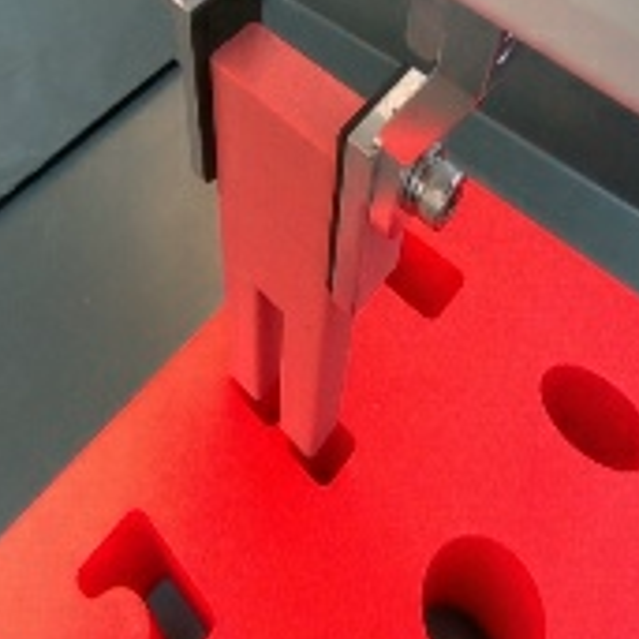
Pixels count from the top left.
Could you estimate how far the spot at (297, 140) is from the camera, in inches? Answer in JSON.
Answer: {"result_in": 4.7}
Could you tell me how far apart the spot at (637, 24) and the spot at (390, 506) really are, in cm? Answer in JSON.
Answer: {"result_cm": 14.0}
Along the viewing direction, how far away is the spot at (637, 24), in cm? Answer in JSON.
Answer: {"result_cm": 6.7}
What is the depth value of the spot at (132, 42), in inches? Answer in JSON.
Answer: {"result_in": 14.2}
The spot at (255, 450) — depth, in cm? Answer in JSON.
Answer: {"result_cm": 19.7}
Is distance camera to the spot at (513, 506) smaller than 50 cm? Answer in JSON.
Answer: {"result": true}
